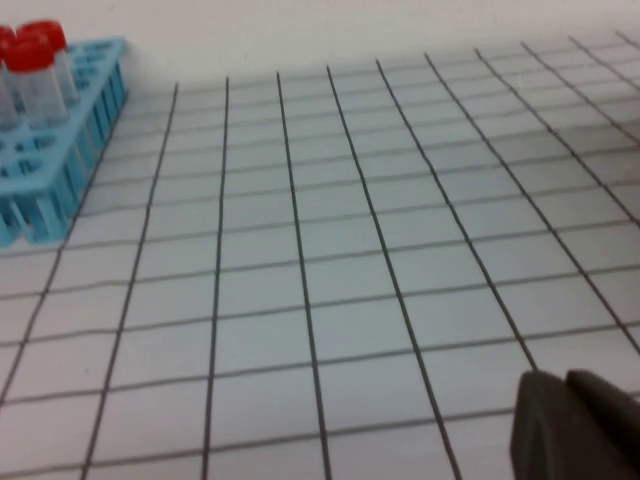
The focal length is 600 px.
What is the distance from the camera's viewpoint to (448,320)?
0.314 metres

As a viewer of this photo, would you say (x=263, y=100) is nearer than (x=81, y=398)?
No

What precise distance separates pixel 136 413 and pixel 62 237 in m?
0.161

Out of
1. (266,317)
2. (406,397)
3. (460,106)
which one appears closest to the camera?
(406,397)

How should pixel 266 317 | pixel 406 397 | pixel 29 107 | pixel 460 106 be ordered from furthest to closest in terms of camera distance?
pixel 460 106
pixel 29 107
pixel 266 317
pixel 406 397

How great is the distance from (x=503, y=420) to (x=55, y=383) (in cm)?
20.9

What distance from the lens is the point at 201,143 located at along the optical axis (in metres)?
0.488

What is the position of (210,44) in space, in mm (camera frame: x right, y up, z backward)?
(-98, 196, -585)

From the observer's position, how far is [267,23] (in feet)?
1.909

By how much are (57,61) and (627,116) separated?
1.393ft

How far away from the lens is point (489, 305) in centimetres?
32.1

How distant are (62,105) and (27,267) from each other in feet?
0.377

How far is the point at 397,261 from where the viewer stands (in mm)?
354

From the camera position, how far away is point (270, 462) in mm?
253

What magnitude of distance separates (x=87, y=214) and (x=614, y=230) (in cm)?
33.7

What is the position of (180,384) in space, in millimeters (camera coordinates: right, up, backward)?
(-63, -65, -289)

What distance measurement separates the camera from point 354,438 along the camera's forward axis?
260 millimetres

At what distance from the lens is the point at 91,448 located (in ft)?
0.864

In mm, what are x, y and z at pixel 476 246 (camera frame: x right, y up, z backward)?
(98, 1, -361)

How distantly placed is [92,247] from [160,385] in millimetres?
131

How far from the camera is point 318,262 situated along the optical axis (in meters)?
0.358

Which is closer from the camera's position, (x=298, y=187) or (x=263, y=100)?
(x=298, y=187)
